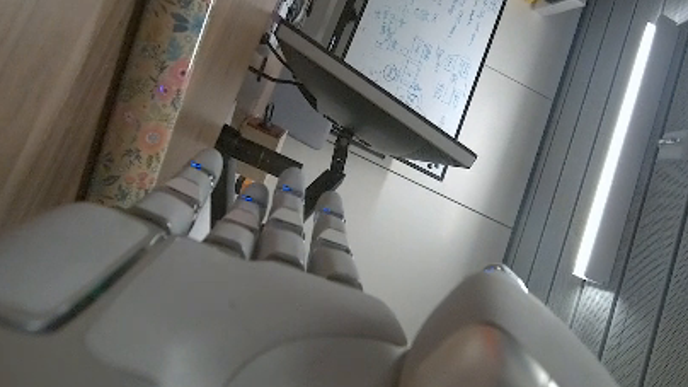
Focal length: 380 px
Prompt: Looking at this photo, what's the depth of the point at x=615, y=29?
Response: 213 centimetres

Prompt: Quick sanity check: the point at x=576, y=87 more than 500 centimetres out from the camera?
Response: no

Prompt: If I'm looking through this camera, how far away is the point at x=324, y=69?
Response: 58 centimetres

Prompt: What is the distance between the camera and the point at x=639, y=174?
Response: 167 centimetres

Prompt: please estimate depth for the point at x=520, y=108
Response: 244 centimetres

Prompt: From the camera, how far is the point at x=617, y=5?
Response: 218 centimetres

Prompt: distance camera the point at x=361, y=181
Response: 235 centimetres

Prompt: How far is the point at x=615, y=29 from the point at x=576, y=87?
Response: 36 centimetres

